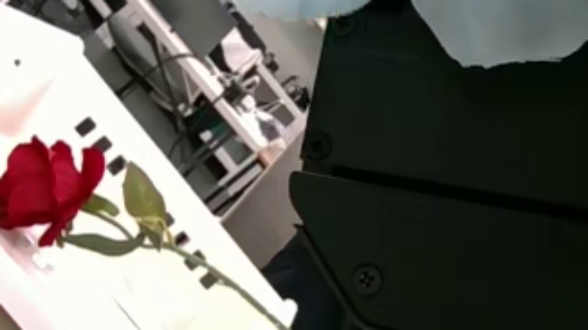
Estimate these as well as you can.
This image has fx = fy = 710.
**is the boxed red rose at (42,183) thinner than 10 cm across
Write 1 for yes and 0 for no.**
1

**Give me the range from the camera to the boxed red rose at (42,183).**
54.9 cm

